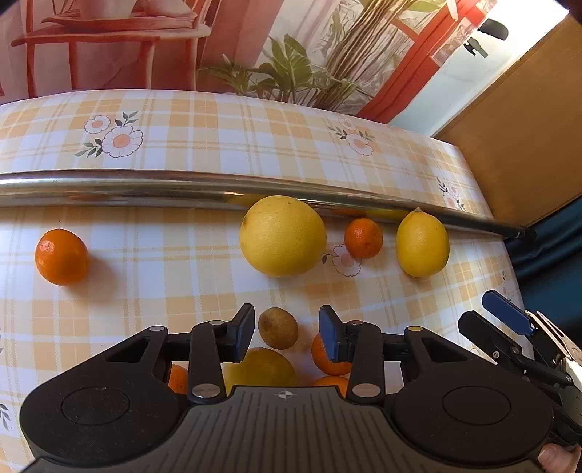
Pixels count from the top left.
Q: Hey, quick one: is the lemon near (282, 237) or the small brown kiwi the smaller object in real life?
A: the small brown kiwi
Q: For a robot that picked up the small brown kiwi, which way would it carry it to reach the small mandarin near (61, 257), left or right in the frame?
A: left
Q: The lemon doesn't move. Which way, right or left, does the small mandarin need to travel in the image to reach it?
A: right
